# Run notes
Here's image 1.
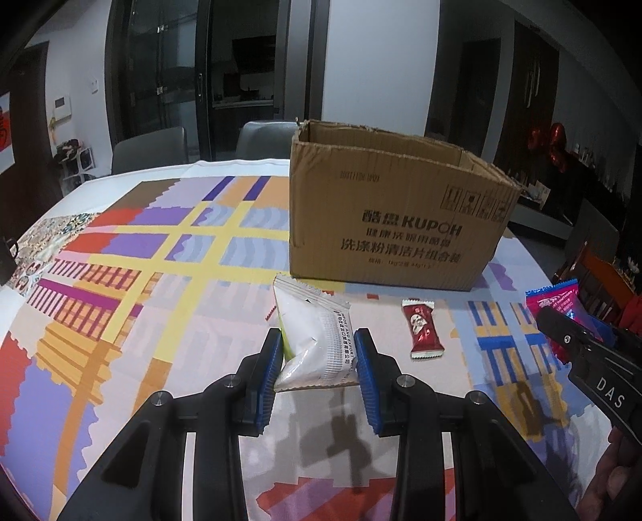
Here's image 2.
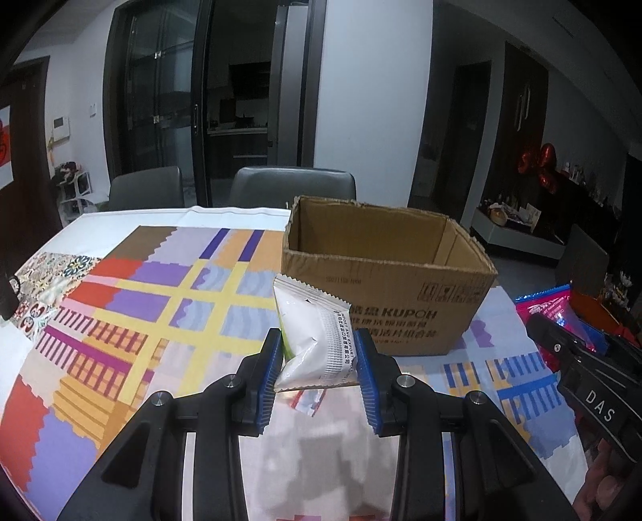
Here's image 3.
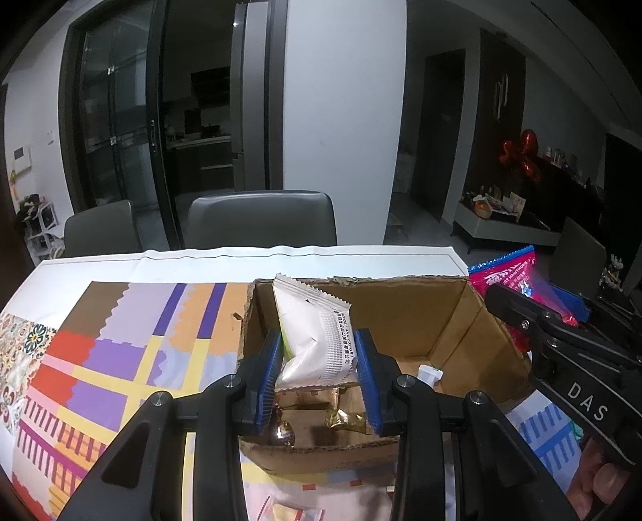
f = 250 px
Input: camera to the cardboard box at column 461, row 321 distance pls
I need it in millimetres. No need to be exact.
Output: 244
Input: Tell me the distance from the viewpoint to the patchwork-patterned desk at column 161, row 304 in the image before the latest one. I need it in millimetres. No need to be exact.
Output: 343
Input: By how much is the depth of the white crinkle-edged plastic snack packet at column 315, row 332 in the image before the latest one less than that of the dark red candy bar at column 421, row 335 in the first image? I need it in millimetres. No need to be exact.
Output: 106
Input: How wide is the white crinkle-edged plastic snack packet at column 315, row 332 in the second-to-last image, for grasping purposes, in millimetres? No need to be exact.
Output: 31
